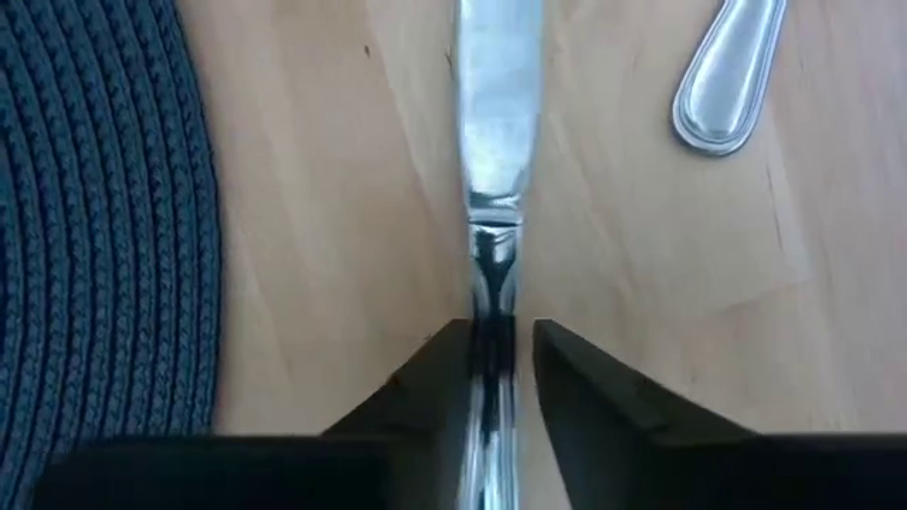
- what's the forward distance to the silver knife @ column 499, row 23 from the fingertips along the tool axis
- Estimated 2.0 cm.
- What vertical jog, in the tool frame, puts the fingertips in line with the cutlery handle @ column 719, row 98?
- It's 5.3 cm up.
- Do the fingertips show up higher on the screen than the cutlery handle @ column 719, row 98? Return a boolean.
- False.
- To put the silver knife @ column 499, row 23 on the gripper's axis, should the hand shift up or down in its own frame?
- You'd move up.
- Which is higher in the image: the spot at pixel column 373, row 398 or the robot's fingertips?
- In the image, the robot's fingertips appear higher than the spot at pixel column 373, row 398.
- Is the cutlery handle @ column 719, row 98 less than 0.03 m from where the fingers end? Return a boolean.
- false
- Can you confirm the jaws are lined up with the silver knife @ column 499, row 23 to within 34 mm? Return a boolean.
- false
